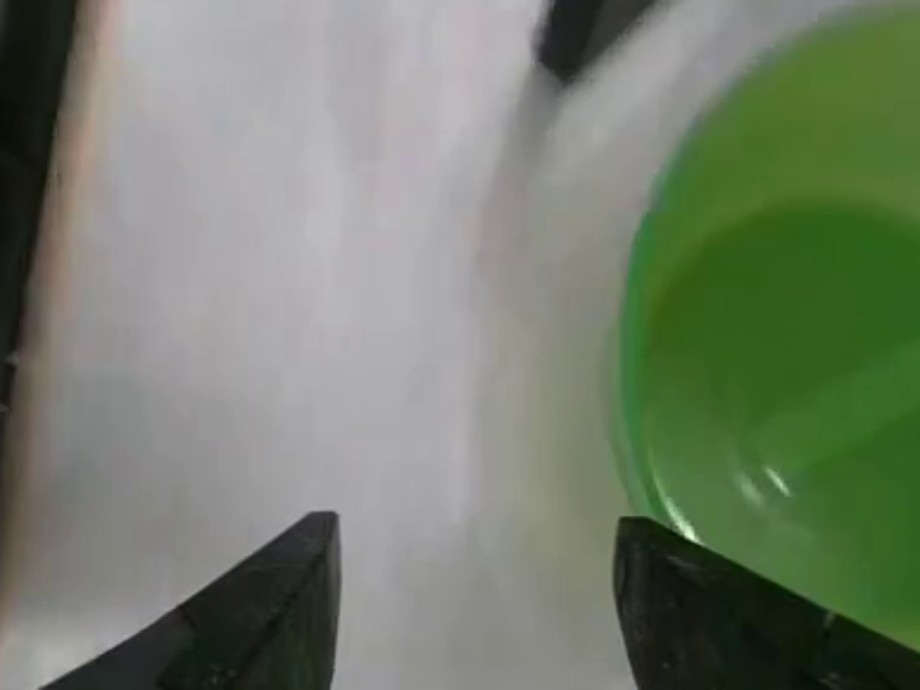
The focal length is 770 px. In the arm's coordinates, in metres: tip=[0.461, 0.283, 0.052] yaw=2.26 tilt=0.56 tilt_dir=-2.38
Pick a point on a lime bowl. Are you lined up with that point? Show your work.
Lime bowl: pixel (852, 391)
Going straight down, the gripper lands at: (473, 552)
Error right in the picture ≈ 0.076 m
Error up in the picture ≈ 0.031 m
Picture right, in the arm's axes = (cos(yaw), sin(yaw)) = (cos(2.26), sin(2.26)) = (-0.636, 0.772)
Picture up, in the arm's axes = (-sin(yaw), cos(yaw)) = (-0.772, -0.636)
Move = error right · picture right + error up · picture up = 0.076 · (-0.636, 0.772) + 0.031 · (-0.772, -0.636) = (-0.072, 0.039) m
Target = tip + move = (0.461, 0.283) + (-0.072, 0.039) = (0.389, 0.322) m
Length of the move = √((-0.072)² + 0.039²) = 0.082 m
Lined up (within 0.02 m)? 0.082 ≥ 0.02, so no
